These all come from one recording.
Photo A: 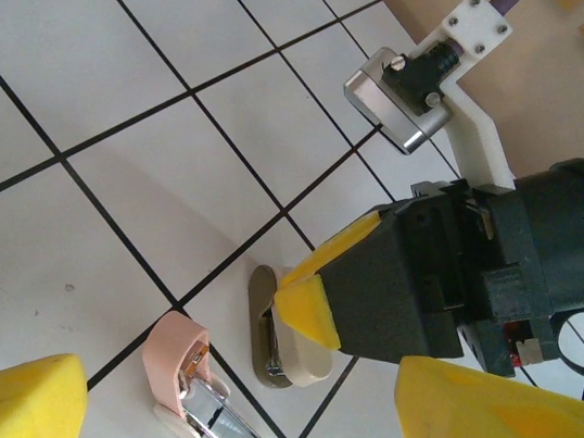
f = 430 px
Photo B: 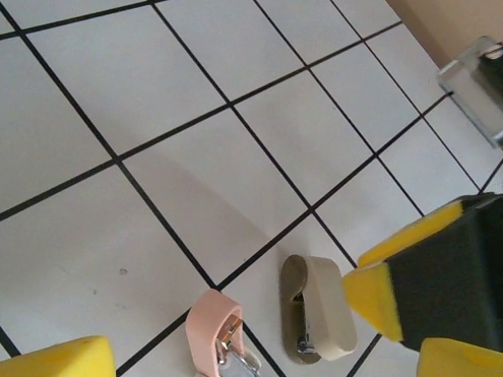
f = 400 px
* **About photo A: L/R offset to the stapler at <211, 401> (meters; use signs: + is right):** -0.013
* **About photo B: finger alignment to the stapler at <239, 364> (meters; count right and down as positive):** [-0.013, 0.094]
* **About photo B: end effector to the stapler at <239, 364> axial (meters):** 0.085
